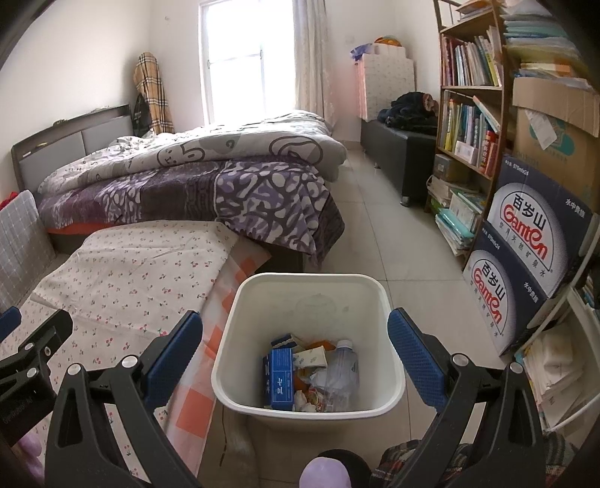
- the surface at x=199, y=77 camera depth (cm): 197.4
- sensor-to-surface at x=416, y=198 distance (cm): 108.7
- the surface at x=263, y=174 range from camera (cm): 53.2
